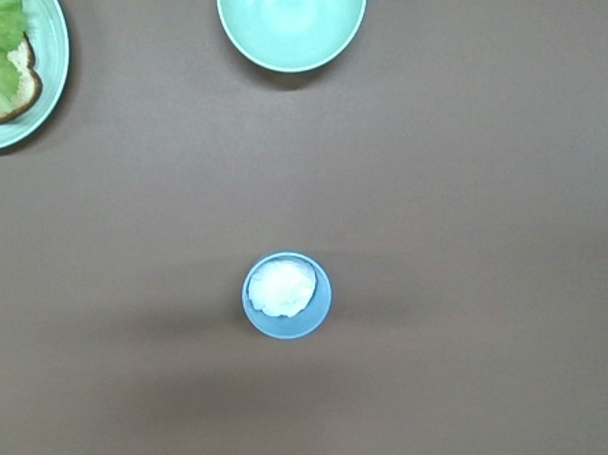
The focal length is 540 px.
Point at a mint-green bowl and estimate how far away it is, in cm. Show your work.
Position in the image: (290, 4)
Edges: (219, 10), (363, 10)
Size in pixels = 363 − 219 = 144 px
Physical size ≈ 13.1 cm
Distance = focal length × physical size ÷ size in pixels = 540 × 13.1 ÷ 144 = 49.1 cm
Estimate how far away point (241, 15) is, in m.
0.504
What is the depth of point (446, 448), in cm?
61.4
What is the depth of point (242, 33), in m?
0.504
